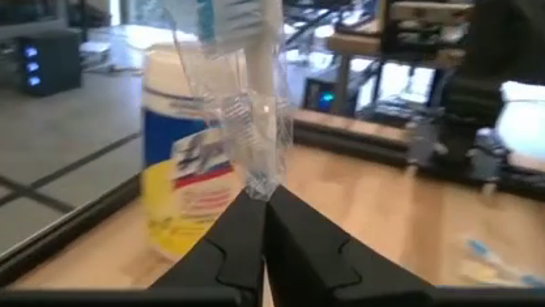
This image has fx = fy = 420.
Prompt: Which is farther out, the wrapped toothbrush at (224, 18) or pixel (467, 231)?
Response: Pixel (467, 231).

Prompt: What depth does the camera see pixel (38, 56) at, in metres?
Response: 3.262 m.

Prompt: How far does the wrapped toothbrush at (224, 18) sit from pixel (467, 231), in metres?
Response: 0.547 m.

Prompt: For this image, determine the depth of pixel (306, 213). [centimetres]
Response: 8.8 cm.

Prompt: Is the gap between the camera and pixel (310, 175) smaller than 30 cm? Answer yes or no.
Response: No.

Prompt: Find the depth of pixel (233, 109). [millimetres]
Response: 87 mm.

